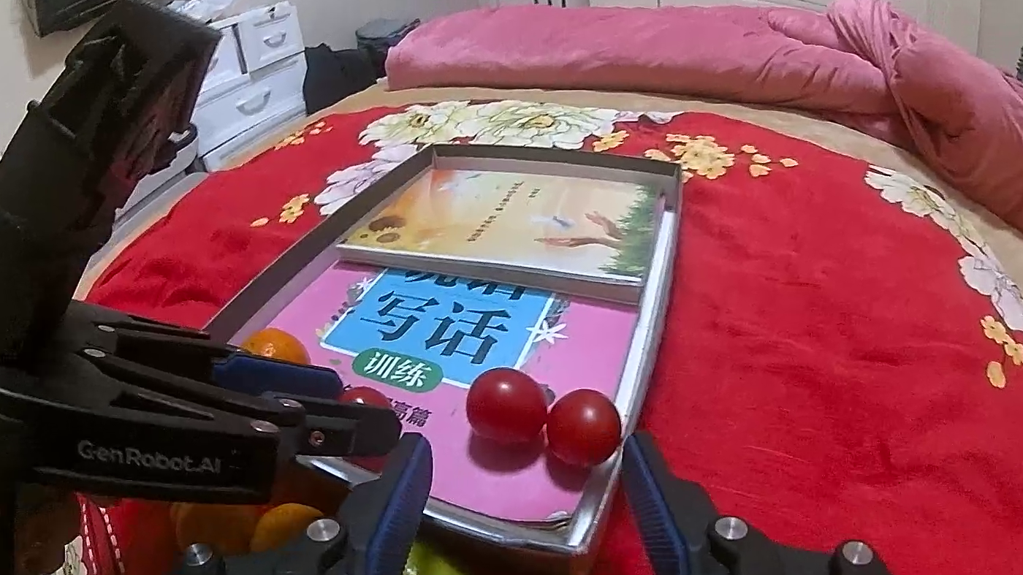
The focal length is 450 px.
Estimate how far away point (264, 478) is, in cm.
8.1
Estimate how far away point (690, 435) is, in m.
0.173
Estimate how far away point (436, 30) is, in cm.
75.1
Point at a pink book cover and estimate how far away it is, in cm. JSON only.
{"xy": [416, 337], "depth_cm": 23.1}
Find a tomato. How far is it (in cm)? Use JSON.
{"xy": [505, 400], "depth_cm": 16.6}
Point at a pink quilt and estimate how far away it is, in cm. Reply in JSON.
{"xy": [826, 73], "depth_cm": 49.5}
